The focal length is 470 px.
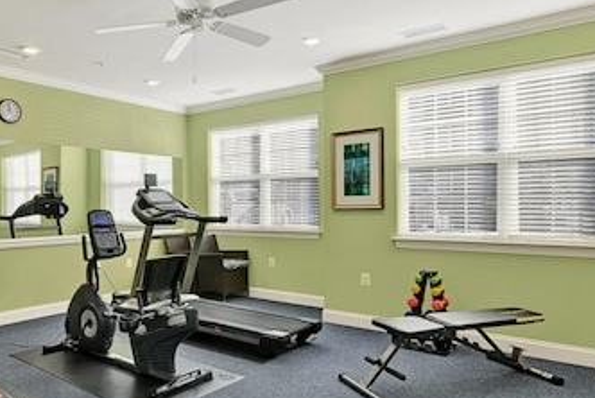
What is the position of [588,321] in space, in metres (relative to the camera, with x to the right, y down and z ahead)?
(2.14, 0.94, 4.02)

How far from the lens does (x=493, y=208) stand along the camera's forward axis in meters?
4.49

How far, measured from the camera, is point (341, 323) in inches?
197

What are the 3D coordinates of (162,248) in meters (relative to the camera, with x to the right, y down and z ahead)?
(-1.91, 0.68, 6.28)

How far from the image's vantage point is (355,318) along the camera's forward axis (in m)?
4.94

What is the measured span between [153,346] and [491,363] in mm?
2626

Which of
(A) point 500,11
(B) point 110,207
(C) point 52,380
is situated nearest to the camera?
(C) point 52,380

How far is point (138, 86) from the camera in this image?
18.0 feet

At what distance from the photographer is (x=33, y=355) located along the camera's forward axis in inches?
139

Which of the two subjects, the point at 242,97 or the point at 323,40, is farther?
the point at 242,97

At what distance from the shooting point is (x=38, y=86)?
4786 mm

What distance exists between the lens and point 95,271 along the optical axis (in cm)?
370

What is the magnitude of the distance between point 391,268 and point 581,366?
1.59m

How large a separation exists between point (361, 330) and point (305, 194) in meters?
1.96

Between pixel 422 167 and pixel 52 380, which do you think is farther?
pixel 422 167

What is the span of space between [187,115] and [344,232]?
127 inches

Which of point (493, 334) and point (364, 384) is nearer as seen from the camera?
point (364, 384)

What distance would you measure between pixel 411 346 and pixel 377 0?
2.81m

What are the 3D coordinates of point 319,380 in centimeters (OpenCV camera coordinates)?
(13, 130, 342)

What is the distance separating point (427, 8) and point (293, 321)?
9.23 feet

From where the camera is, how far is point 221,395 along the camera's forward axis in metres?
3.05

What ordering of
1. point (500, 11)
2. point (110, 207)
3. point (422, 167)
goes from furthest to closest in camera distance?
point (110, 207) → point (422, 167) → point (500, 11)

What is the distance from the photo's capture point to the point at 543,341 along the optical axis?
4.16m
